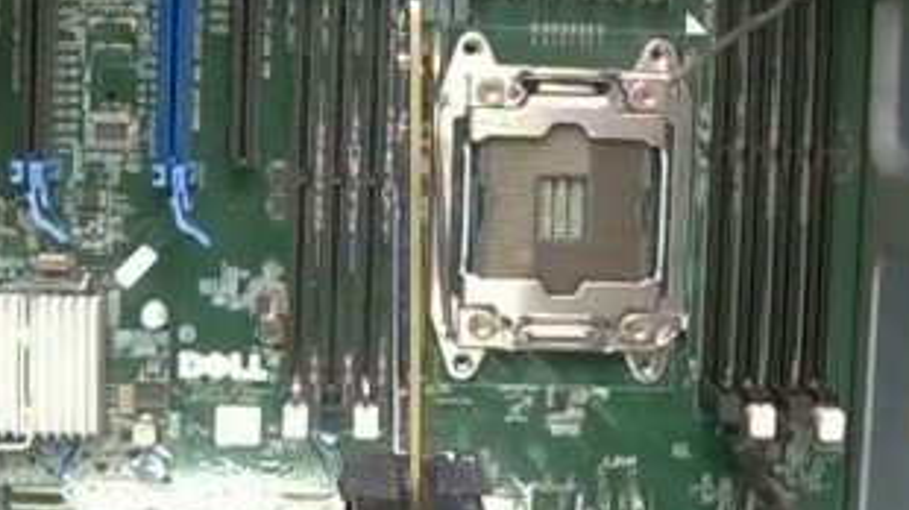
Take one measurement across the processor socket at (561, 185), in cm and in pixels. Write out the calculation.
Real size ~ 8.4 cm
Opposite edges: (557, 350), (564, 68)
Size in pixels = sqrt((564 - 557)**2 + (350 - 68)**2) = 282 px
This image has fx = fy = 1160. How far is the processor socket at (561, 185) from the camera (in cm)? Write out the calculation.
Depth = focal length * real size / size in pixels = 1160 * 8.4 / 282 = 34.6 cm
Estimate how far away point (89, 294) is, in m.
0.345
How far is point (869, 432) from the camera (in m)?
0.343
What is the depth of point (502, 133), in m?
0.340
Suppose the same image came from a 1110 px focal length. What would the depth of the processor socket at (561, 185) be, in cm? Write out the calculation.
Depth = focal length * real size / size in pixels = 1110 * 8.4 / 282 = 33.1 cm
